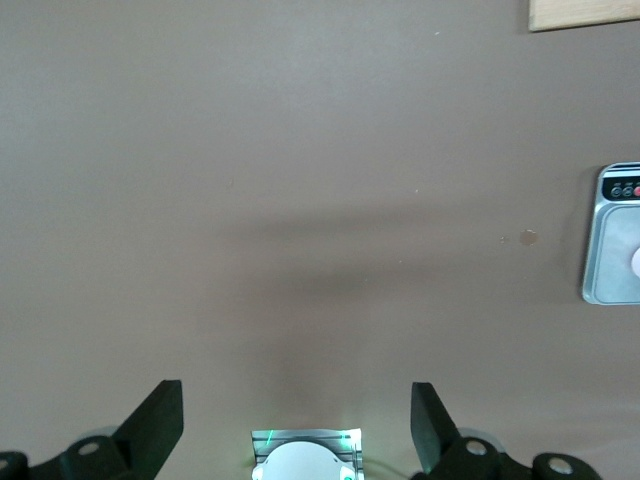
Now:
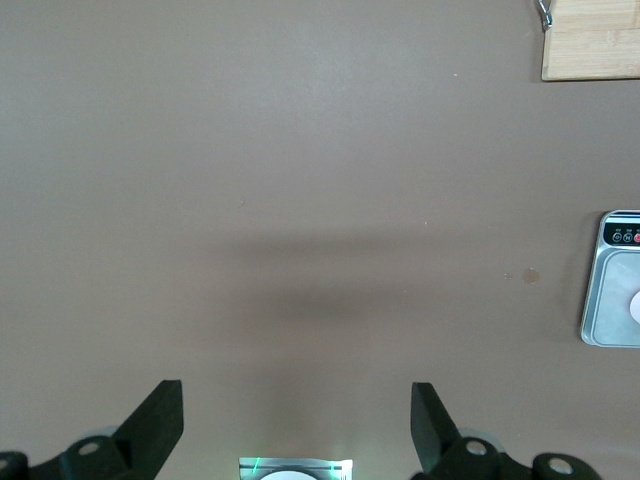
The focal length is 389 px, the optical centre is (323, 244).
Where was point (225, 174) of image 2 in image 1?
[211, 156]
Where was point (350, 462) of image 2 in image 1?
[359, 431]
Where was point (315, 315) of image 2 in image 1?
[312, 290]
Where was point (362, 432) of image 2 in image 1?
[368, 401]
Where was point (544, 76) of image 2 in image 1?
[531, 26]
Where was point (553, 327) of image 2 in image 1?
[554, 288]
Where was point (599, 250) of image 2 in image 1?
[598, 207]
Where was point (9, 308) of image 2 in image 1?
[20, 301]
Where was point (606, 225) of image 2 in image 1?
[604, 180]
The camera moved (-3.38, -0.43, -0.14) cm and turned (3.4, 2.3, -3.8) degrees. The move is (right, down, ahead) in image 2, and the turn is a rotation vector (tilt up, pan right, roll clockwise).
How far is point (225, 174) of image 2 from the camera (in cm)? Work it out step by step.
Same point in image 1: (211, 156)
Lens distortion: small
Without the rotation = (211, 156) rotated by (-3.4, -2.3, 3.8) degrees = (201, 171)
Disparity in x = 201 - 225 = -24 px
Pixels from centre = 201 - 323 = -122 px
Depth = (focal length * move right - pixels from centre * move ahead) / disparity = (389 * (-3.38) - (-122) * (-0.14)) / (-24) = (-1314.82 - 17.08) / (-24) = -1331.9 / (-24) = 55.5 cm
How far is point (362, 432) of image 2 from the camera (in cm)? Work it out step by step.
Same point in image 1: (368, 401)
Lens distortion: small
Without the rotation = (368, 401) rotated by (-3.4, -2.3, 3.8) degrees = (342, 430)
Disparity in x = 342 - 362 = -20 px
Pixels from centre = 342 - 323 = 19 px
Depth = (focal length * move right - pixels from centre * move ahead) / disparity = (389 * (-3.38) - 19 * (-0.14)) / (-20) = (-1314.82 - (-2.66)) / (-20) = -1312.16 / (-20) = 65.6 cm
